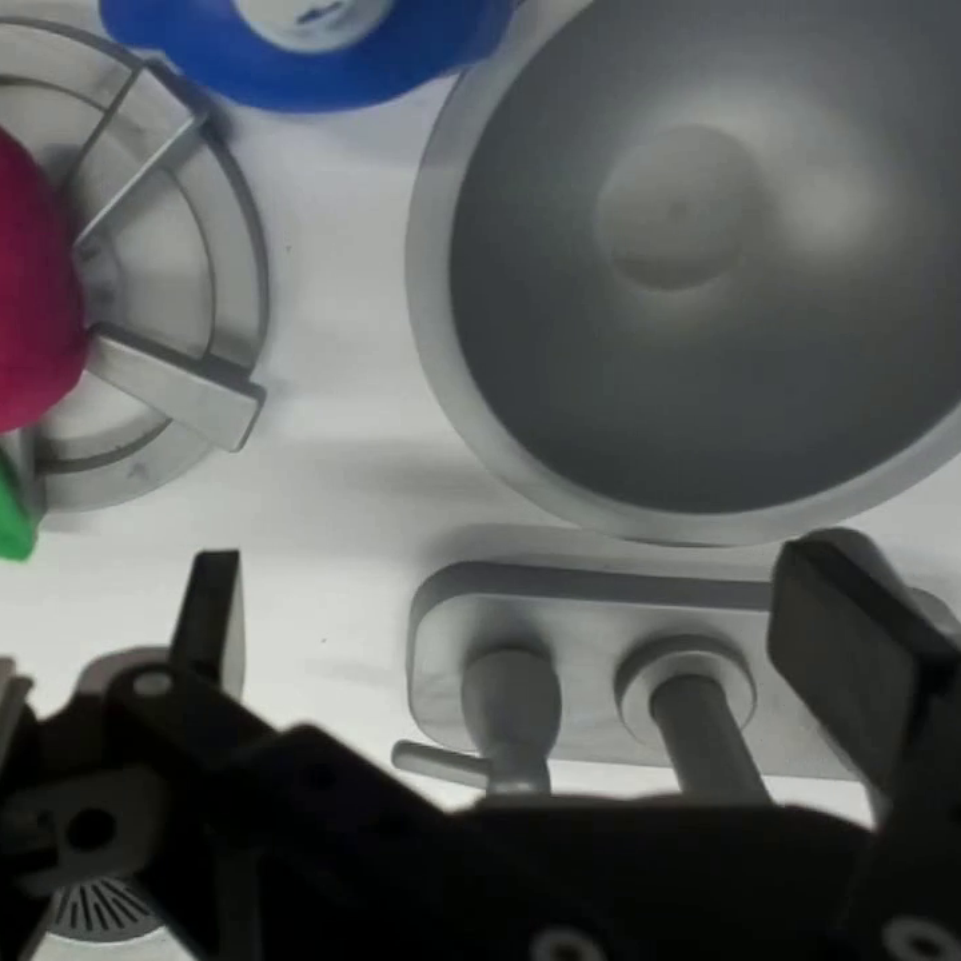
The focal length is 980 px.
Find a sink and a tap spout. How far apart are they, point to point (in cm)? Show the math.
Sink: pixel (684, 441), depth ≈ 26.8 cm
Tap spout: pixel (708, 737), depth ≈ 24.9 cm
Difference in the image plane ≈ 7.6 cm
Depth difference = 26.8 - 24.9 = 1.9 cm
Total distance = √(difference in the image plane² + depth difference²) = √(7.6² + 1.9²) = 7.8 cm
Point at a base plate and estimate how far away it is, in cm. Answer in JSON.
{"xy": [586, 676], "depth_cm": 28.2}
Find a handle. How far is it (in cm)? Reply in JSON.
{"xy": [510, 704], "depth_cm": 26.3}
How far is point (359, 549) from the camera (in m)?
0.292
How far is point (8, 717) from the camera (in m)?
0.106
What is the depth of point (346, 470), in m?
0.282
